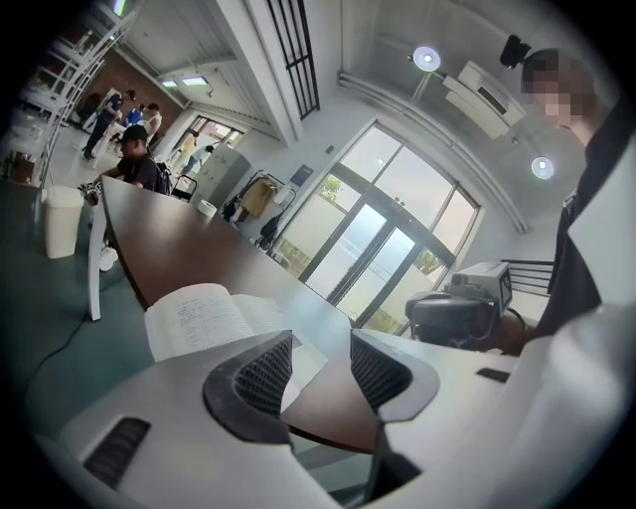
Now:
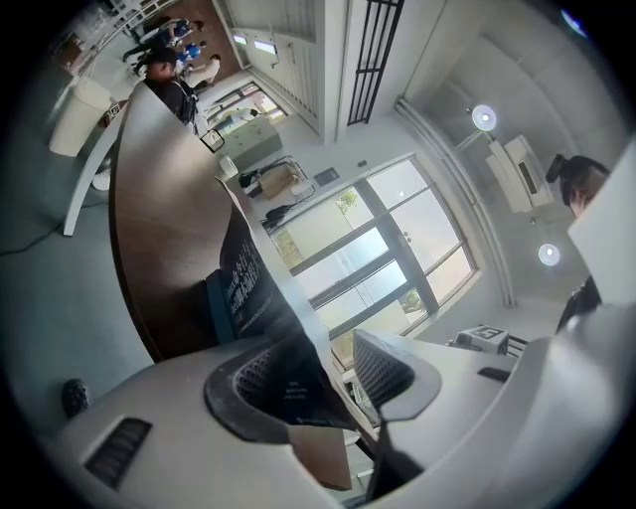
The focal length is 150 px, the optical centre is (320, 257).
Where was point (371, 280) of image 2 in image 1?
[380, 255]
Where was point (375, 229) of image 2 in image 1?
[366, 205]
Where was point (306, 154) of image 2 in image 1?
[275, 162]
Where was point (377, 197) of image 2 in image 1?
[356, 175]
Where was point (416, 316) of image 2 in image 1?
[438, 273]
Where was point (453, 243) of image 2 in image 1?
[447, 189]
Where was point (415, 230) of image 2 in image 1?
[406, 191]
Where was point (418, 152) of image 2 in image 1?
[379, 116]
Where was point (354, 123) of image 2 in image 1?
[307, 115]
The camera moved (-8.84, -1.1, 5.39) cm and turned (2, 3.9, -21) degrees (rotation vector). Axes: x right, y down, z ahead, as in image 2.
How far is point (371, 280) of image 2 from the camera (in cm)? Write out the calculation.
In image 1: (380, 255)
Lens distortion: small
With the camera's turn undone = (380, 255) rotated by (-2, -3.9, 21) degrees = (365, 279)
Disparity in x = 365 − 371 = -6 px, too small to triangulate
Depth ≈ 306.1 cm
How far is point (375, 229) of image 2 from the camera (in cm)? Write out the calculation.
In image 1: (366, 205)
Lens distortion: small
With the camera's turn undone = (366, 205) rotated by (-2, -3.9, 21) degrees = (369, 229)
Disparity in x = 369 − 375 = -6 px, too small to triangulate
Depth ≈ 311.5 cm
